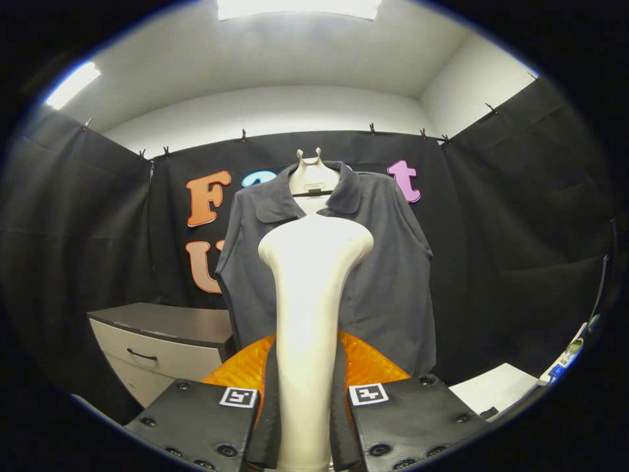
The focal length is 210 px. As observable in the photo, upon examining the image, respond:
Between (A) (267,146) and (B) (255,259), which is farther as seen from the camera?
(A) (267,146)

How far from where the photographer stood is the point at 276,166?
1198 mm

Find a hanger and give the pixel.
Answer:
[310, 177]

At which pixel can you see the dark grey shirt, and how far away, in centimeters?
(384, 275), 42.4 centimeters

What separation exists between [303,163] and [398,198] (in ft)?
0.854

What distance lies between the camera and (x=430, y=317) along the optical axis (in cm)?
39.0

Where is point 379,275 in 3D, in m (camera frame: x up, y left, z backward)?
(-0.093, -0.136, -0.425)

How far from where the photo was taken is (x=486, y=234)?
0.923 metres

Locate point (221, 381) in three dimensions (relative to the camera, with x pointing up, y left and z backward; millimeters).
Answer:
(-76, 42, -69)

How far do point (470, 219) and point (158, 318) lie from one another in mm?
1604

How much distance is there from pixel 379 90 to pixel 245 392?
133.50 inches

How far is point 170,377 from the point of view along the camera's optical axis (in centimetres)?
34.8

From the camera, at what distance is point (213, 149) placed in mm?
1206

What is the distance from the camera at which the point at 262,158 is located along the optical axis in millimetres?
1206

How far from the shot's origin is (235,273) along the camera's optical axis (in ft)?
1.391

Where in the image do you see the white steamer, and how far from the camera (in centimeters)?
[310,308], 11.3 centimeters

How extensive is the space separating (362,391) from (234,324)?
0.412m

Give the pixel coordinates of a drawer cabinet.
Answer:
(169,347)

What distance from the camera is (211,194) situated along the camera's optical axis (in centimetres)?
113.6

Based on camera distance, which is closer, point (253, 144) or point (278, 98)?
point (253, 144)

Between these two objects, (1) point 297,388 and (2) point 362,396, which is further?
(1) point 297,388
